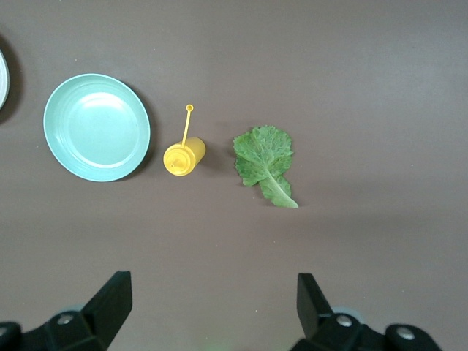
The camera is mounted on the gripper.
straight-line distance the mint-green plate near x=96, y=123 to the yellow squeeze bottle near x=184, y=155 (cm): 24.6
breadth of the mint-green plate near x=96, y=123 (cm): 19.7
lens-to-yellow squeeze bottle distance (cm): 40.5
